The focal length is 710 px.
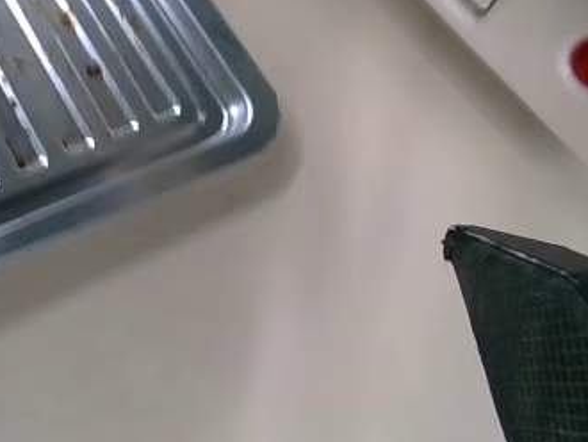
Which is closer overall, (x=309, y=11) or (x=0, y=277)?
(x=0, y=277)

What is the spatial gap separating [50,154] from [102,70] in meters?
0.030

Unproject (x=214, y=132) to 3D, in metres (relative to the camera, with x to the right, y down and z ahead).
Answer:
(-0.021, -0.023, 0.184)

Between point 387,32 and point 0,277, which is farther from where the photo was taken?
point 387,32

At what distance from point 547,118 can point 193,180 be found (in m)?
0.094

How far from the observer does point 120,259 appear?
169mm

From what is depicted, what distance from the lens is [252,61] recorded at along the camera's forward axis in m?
0.196

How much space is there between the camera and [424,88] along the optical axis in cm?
21.7

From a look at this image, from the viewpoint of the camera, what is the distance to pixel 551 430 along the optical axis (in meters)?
0.082

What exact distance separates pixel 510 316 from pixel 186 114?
11.6cm

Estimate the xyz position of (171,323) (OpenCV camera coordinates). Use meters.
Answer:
(-0.029, 0.024, 0.165)

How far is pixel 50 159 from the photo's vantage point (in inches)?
6.53

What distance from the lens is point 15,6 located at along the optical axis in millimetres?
182

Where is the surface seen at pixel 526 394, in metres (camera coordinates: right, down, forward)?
(0.026, 0.020, 0.087)

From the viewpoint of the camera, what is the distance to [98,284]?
0.538ft

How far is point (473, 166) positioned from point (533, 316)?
0.127m

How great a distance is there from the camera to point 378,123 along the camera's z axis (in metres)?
0.207

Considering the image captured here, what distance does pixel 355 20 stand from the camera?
0.729ft

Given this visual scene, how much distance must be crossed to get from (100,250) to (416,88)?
0.107 m

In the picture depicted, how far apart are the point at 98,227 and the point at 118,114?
0.032 m
